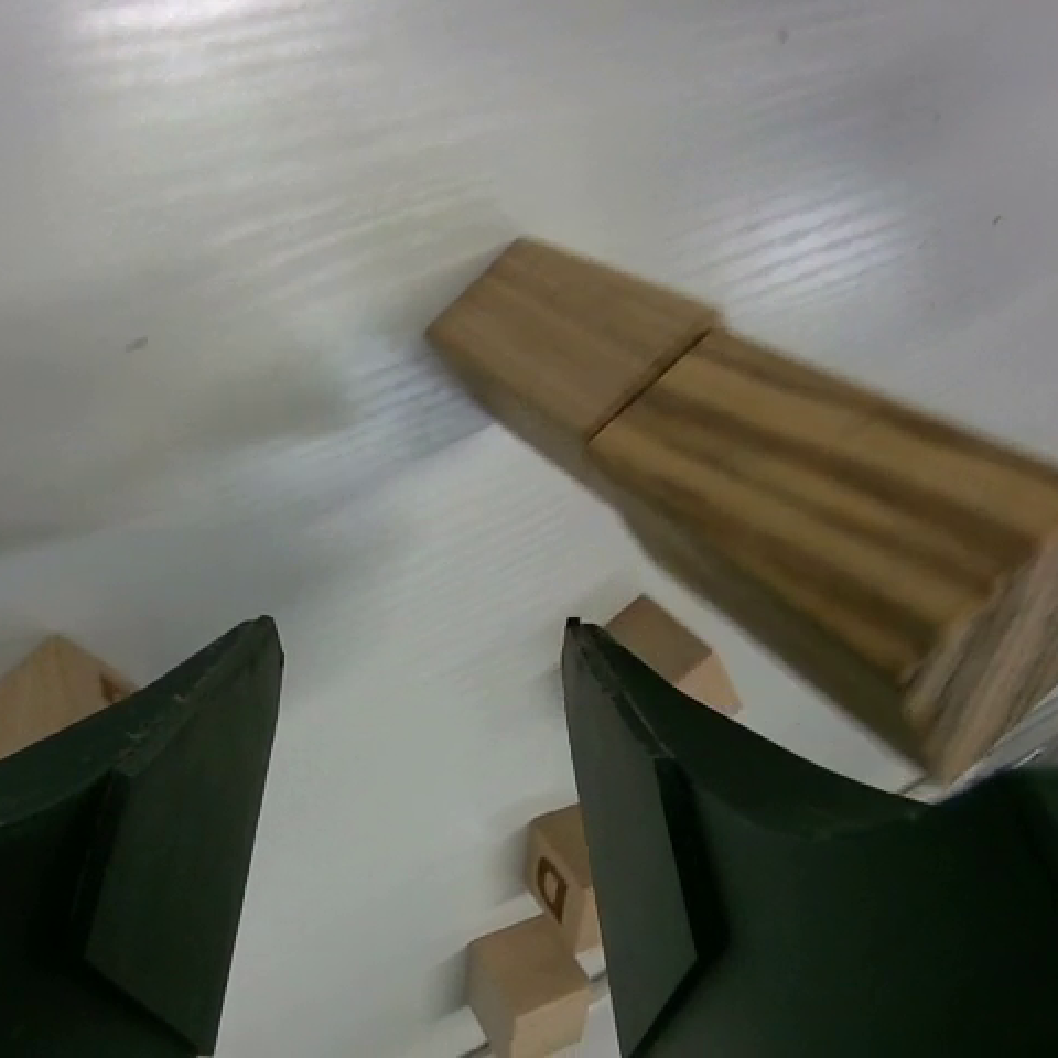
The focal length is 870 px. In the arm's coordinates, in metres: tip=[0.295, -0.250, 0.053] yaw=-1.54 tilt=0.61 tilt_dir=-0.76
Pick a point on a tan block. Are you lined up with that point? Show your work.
Tan block: at (527, 990)
Spot straight below the gripper: (325, 528)
Gap right in the image ≈ 0.050 m
Gap up in the image ≈ -0.168 m
Image right, in the arm's axes = (cos(yaw), sin(yaw)) = (cos(-1.54), sin(-1.54)) = (0.031, -1.000)
Image up, in the arm's axes = (-sin(yaw), cos(yaw)) = (1.000, 0.031)
Move = gap right × image right + gap up × image up = 0.050 × (0.031, -1.000) + (-0.168) × (1.000, 0.031) = (-0.166, -0.055) m
Target = tip + move = (0.295, -0.250) + (-0.166, -0.055) = (0.129, -0.305) m
Length of the move = √((-0.166)² + (-0.055)²) = 0.175 m
Lined up (within 0.02 m)? 0.175 ≥ 0.02, so no
